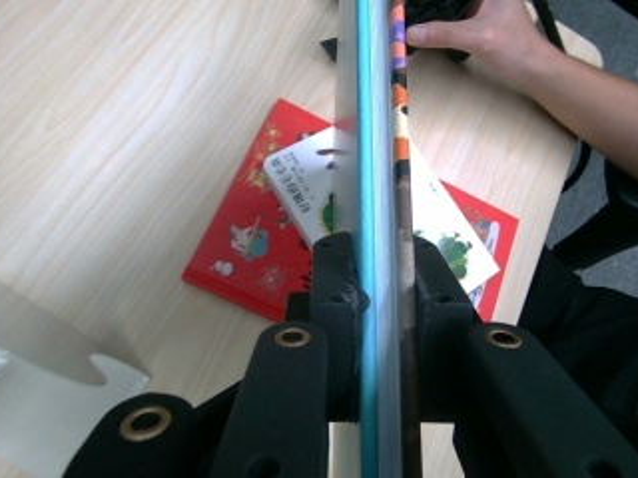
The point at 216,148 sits 37 cm from the camera.
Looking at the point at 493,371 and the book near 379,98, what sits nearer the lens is the point at 493,371.
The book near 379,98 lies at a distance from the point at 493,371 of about 6 cm.
